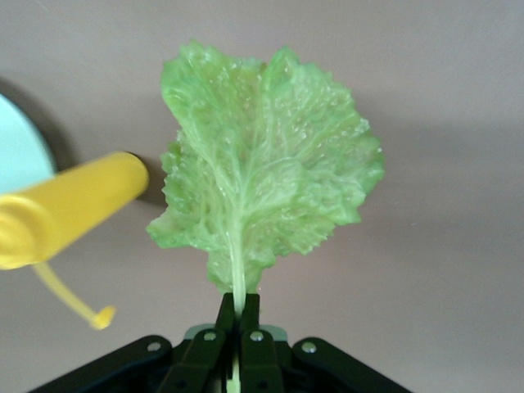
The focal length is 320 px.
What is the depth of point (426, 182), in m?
0.30
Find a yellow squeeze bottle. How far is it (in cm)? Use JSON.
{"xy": [65, 209], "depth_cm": 20.5}
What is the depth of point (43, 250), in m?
0.19
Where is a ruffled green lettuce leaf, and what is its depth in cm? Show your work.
Location: (262, 172)
Edges: (257, 283), (279, 49)
Apparent span = √((279 − 257)² + (283 − 49)²) = 235 px
Actual span ≈ 12.8 cm
Distance from the camera = focal length × actual span / apparent span = 320 × 12.8 / 235 = 17.4 cm
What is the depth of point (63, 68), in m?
0.29
